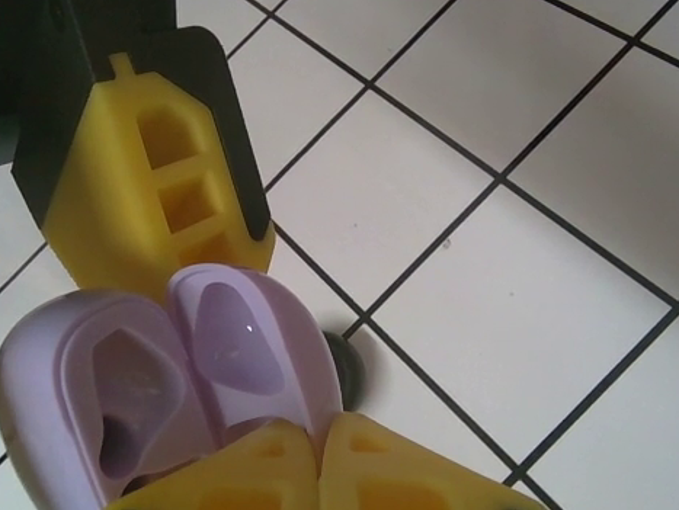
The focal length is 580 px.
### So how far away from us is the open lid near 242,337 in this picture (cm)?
8.6 cm

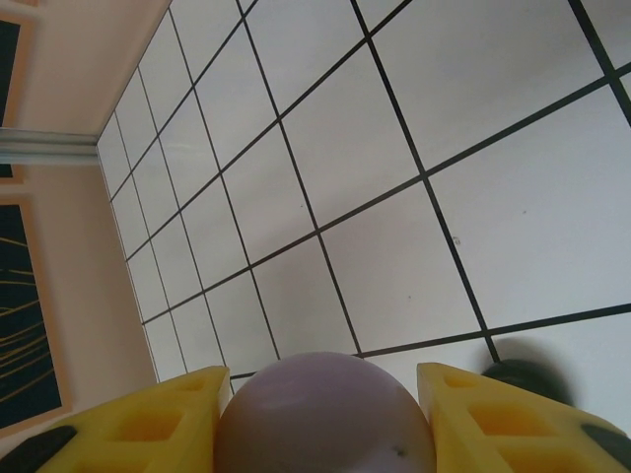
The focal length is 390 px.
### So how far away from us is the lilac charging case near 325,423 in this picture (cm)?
7.5 cm

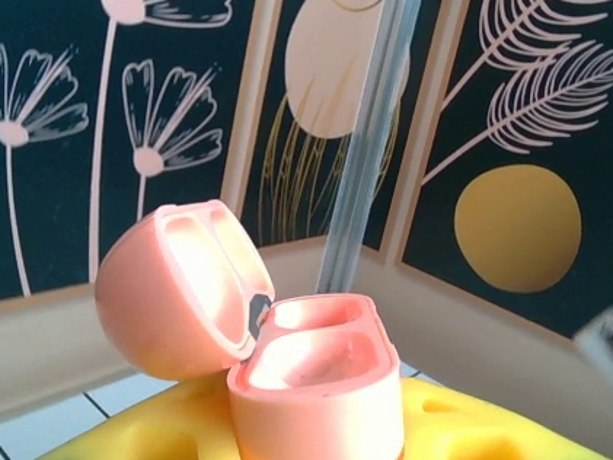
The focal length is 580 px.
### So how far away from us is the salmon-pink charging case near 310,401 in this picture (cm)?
6.2 cm

